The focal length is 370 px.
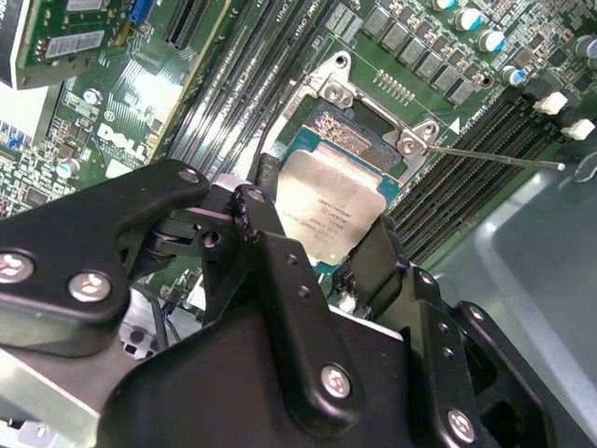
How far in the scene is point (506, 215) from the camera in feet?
0.677

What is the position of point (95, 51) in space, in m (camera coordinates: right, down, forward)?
(-0.081, -0.069, 0.147)

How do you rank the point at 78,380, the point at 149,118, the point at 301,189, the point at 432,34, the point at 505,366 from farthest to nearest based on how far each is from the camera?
1. the point at 149,118
2. the point at 432,34
3. the point at 301,189
4. the point at 505,366
5. the point at 78,380

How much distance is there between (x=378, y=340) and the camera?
8.8 cm

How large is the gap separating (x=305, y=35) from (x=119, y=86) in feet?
0.311

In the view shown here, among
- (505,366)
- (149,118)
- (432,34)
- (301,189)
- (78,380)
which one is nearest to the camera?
(78,380)

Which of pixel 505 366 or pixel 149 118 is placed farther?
pixel 149 118

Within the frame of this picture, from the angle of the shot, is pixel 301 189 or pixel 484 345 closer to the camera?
pixel 484 345

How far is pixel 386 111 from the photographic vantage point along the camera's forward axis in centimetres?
18.0

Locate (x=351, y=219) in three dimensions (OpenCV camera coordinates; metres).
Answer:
(0.021, -0.001, 0.146)

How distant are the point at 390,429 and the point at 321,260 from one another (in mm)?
93

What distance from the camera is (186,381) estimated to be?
57 mm

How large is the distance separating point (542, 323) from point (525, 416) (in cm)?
8.7

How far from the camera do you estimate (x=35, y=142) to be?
7.69 inches

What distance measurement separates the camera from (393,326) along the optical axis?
106 millimetres

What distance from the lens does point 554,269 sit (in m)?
0.165

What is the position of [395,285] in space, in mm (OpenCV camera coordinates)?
(32, 21, 121)

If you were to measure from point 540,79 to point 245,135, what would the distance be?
138 mm

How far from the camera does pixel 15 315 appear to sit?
5.2 centimetres

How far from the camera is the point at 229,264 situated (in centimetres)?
10.8

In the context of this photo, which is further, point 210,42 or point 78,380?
point 210,42

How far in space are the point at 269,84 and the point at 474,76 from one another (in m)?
0.097
